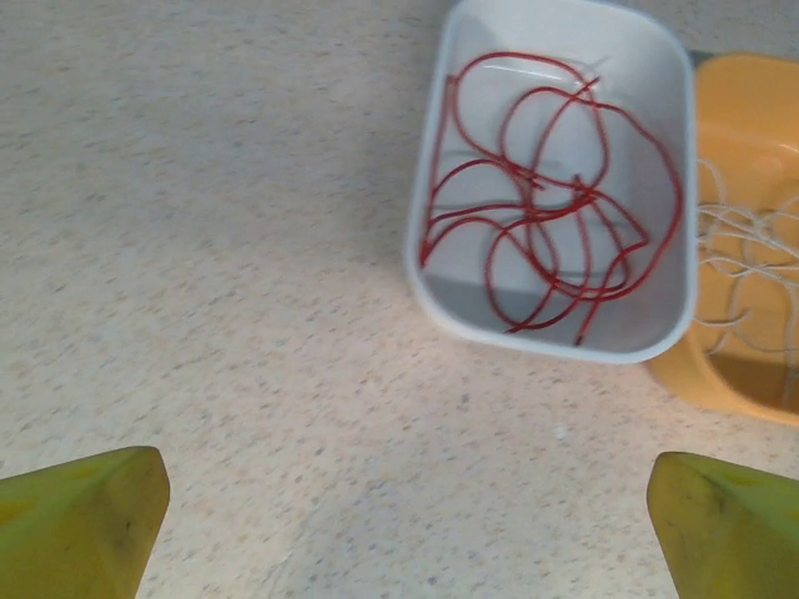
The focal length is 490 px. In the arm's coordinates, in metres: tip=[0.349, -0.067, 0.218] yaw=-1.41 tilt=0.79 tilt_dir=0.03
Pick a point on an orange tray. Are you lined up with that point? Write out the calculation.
Orange tray: pixel (733, 362)
Where the gripper would land if lowered straight down: (360, 462)
Offset right in the image ~ 0.248 m
Offset up in the image ~ 0.064 m
Image right, in the arm's axes = (cos(yaw), sin(yaw)) = (cos(-1.41), sin(-1.41)) = (0.160, -0.987)
Image up, in the arm's axes = (-sin(yaw), cos(yaw)) = (0.987, 0.160)
Move = offset right * image right + offset up * image up = 0.248 * (0.160, -0.987) + 0.064 * (0.987, 0.160) = (0.103, -0.235) m
Target = tip + move = (0.349, -0.067) + (0.103, -0.235) = (0.452, -0.302) m
Length of the move = sqrt(0.103**2 + (-0.235)**2) = 0.257 m
Lined up (within 0.02 m)? 0.257 >= 0.02, so no
